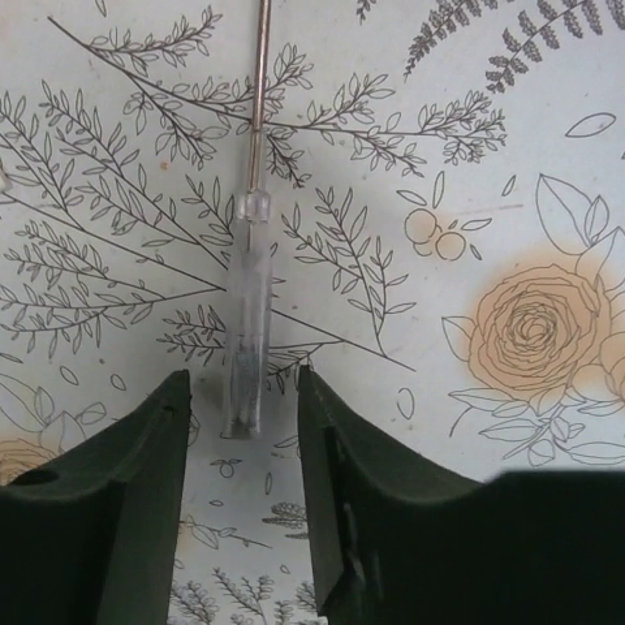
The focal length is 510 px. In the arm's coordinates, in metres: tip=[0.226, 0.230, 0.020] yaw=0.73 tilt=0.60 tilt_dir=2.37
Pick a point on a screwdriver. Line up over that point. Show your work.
Screwdriver: pixel (251, 263)
Spot straight below the gripper: (247, 373)
Offset right in the image ≈ 0.002 m
Offset up in the image ≈ 0.034 m
Image right, in the arm's axes = (cos(yaw), sin(yaw)) = (cos(0.73), sin(0.73)) = (0.745, 0.667)
Image up, in the arm's axes = (-sin(yaw), cos(yaw)) = (-0.667, 0.745)
Move = offset right × image right + offset up × image up = 0.002 × (0.745, 0.667) + 0.034 × (-0.667, 0.745) = (-0.021, 0.027) m
Goal = tip + move = (0.226, 0.230) + (-0.021, 0.027) = (0.205, 0.257) m
Distance to move = √((-0.021)² + 0.027²) = 0.034 m
Lined up already (within 0.02 m)? 0.034 ≥ 0.02, so no
